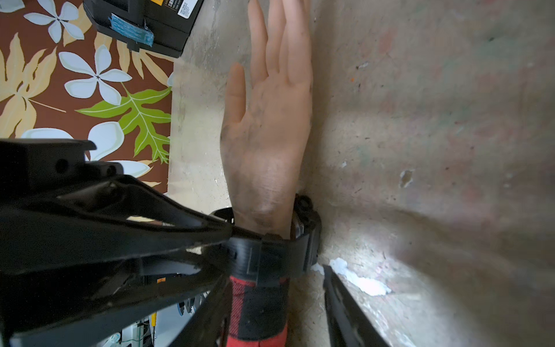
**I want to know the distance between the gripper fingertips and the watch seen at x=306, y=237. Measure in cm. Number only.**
3.7

